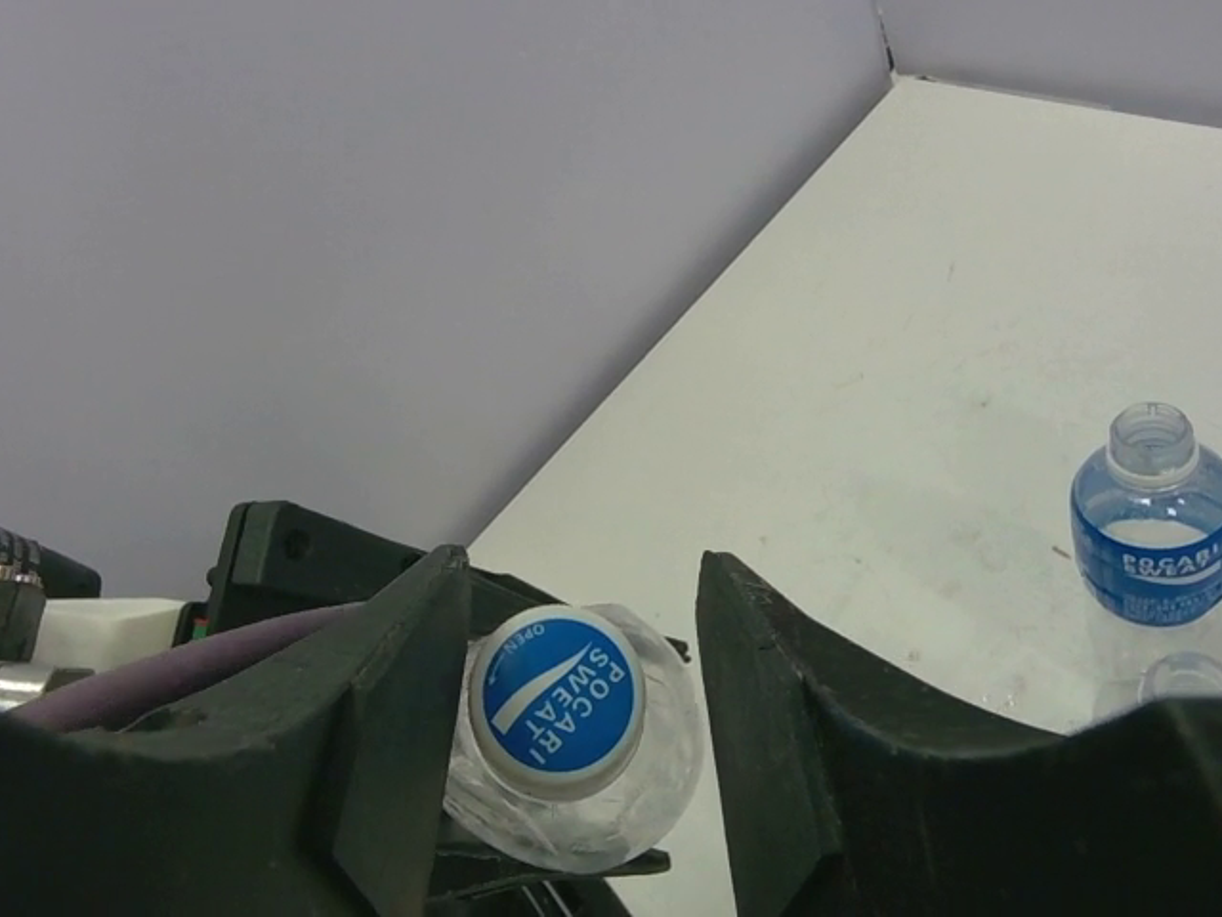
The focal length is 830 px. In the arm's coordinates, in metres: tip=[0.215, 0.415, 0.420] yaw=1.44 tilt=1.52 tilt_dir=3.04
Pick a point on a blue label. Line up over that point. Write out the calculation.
Blue label: pixel (554, 692)
Where the gripper would land: (954, 896)
Gap right in the image ≈ -0.005 m
Gap up in the image ≈ -0.024 m, after correcting for the viewing angle (in raw pixels, the point is above the landing spot)
Image right, in the arm's axes = (cos(yaw), sin(yaw)) = (cos(1.44), sin(1.44)) = (0.130, 0.991)
Image up, in the arm's axes = (-sin(yaw), cos(yaw)) = (-0.991, 0.130)
Move = gap right × image right + gap up × image up = -0.005 × (0.130, 0.991) + (-0.024) × (-0.991, 0.130) = (0.023, -0.008) m
Goal = tip + move = (0.215, 0.415) + (0.023, -0.008) = (0.238, 0.407) m
Length of the move = √(0.023² + (-0.008)²) = 0.024 m
Lined up already (within 0.02 m)? 0.024 ≥ 0.02, so no
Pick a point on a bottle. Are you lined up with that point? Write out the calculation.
Bottle: pixel (1158, 497)
Where the gripper would land: (954, 896)
Gap right in the image ≈ 0.133 m
Gap up in the image ≈ 0.107 m
Image right, in the arm's axes = (cos(yaw), sin(yaw)) = (cos(1.44), sin(1.44)) = (0.130, 0.991)
Image up, in the arm's axes = (-sin(yaw), cos(yaw)) = (-0.991, 0.130)
Move = gap right × image right + gap up × image up = 0.133 × (0.130, 0.991) + 0.107 × (-0.991, 0.130) = (-0.089, 0.146) m
Goal = tip + move = (0.215, 0.415) + (-0.089, 0.146) = (0.126, 0.561) m
Length of the move = √((-0.089)² + 0.146²) = 0.171 m
Lined up (within 0.02 m)? 0.171 ≥ 0.02, so no
